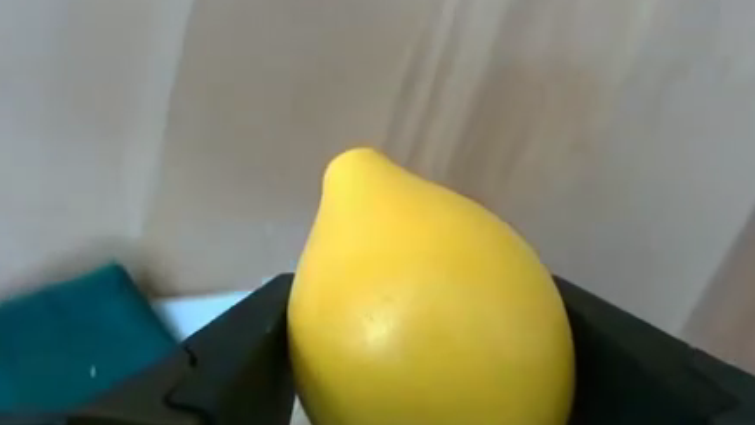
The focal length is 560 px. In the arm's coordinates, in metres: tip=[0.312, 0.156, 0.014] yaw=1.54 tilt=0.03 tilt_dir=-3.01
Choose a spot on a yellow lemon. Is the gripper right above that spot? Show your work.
Yellow lemon: pixel (426, 347)
Spot straight below the gripper: (429, 304)
Error right in the picture: about -0.003 m
Error up in the picture: about 0.011 m (as if seen from straight overhead; perspective puts the point's pixel below the landing spot)
Picture right, in the arm's axes = (cos(yaw), sin(yaw)) = (cos(1.54), sin(1.54)) = (0.031, 1.000)
Picture up, in the arm's axes = (-sin(yaw), cos(yaw)) = (-1.000, 0.031)
Move = error right * picture right + error up * picture up = -0.003 * (0.031, 1.000) + 0.011 * (-1.000, 0.031) = (-0.011, -0.003) m
Target = tip + move = (0.312, 0.156) + (-0.011, -0.003) = (0.301, 0.153) m
Distance to move = sqrt((-0.011)^2 + (-0.003)^2) = 0.011 m
Lined up (within 0.02 m)? 0.011 < 0.02, so yes
